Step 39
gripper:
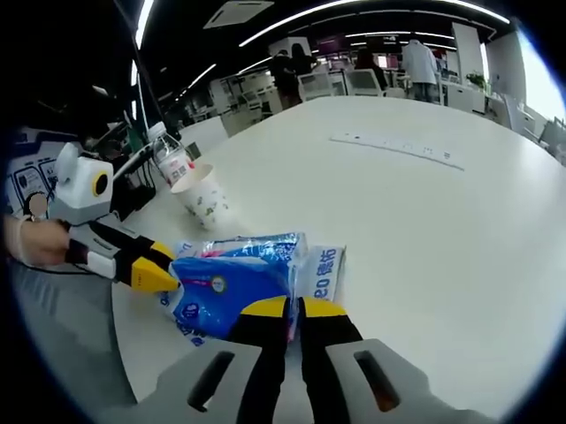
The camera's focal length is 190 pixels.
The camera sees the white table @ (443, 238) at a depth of 15.0 cm.
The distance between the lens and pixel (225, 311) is 13.5 cm.
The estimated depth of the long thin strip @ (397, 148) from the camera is 30.2 cm.
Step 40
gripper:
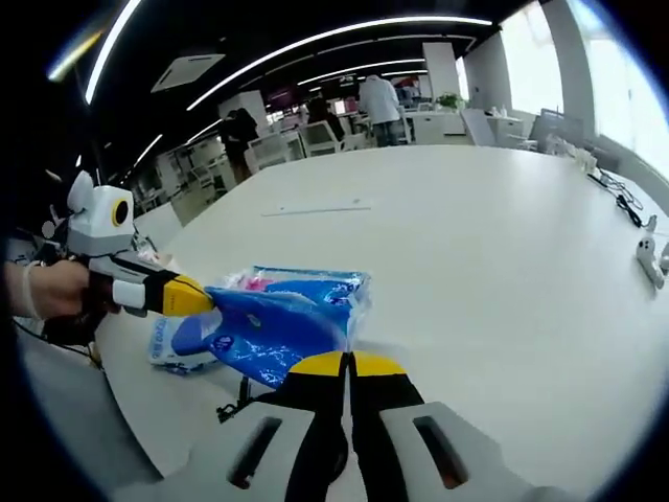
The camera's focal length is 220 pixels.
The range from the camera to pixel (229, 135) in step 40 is 255.8 cm.
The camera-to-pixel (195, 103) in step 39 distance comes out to 427.7 cm.
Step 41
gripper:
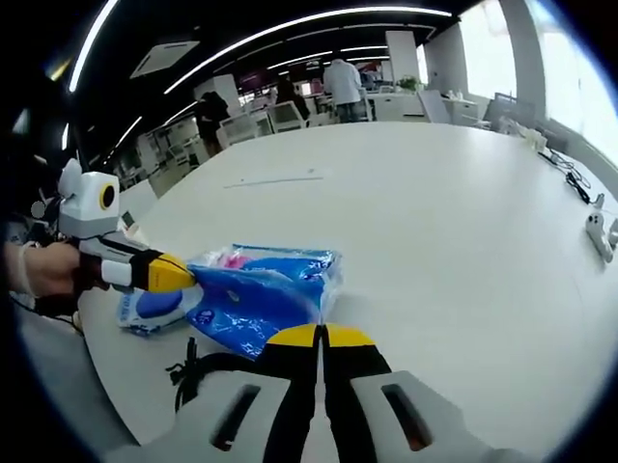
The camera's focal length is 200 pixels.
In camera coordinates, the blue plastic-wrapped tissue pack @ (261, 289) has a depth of 14.2 cm.
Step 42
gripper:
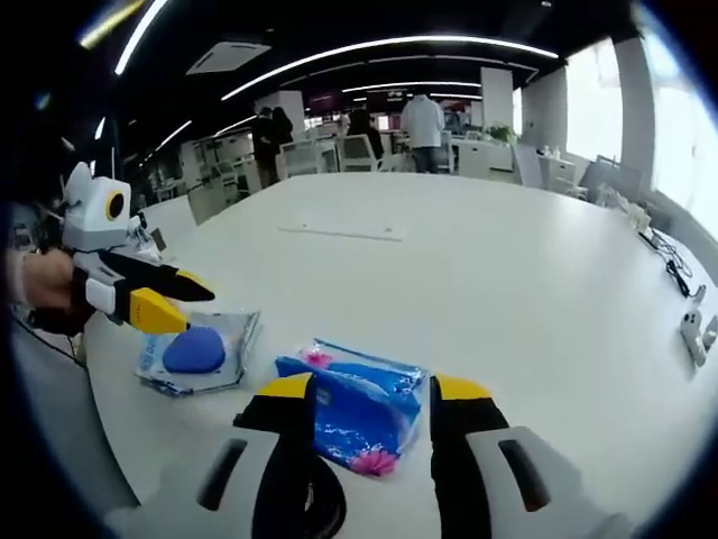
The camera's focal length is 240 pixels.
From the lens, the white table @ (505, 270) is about 33.5 cm away.
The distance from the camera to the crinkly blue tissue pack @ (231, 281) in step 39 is 14.7 cm.
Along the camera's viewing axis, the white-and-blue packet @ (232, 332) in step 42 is 25.8 cm out.
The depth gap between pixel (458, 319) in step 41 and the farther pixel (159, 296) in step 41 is 6.6 cm.
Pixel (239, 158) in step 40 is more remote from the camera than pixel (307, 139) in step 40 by 43.2 cm.
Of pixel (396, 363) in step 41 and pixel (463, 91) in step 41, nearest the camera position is pixel (396, 363) in step 41.
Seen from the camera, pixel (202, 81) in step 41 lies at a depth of 362.8 cm.
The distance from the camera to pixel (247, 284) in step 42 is 36.0 cm.
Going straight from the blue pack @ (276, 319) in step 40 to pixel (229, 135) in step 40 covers 340.9 cm.
